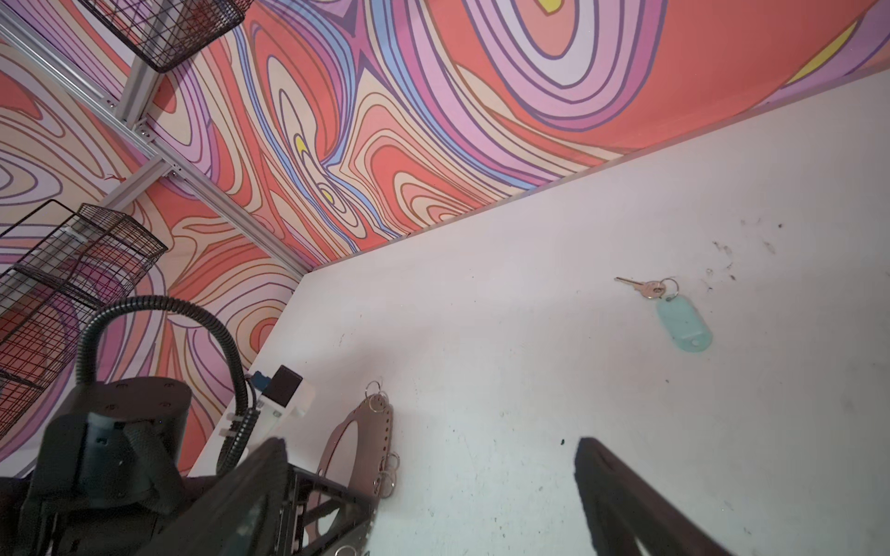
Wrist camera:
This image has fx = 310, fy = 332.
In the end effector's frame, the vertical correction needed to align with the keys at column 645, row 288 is 4.8 cm down.
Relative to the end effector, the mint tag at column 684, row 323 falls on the right.
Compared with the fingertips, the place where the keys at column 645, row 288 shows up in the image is higher.
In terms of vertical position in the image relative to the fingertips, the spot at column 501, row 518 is further down.
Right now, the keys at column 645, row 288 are 27.7 cm from the gripper tips.
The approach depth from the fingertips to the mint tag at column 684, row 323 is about 14.2 cm.
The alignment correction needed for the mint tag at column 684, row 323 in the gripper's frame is 20.9 cm right and 5.4 cm down.
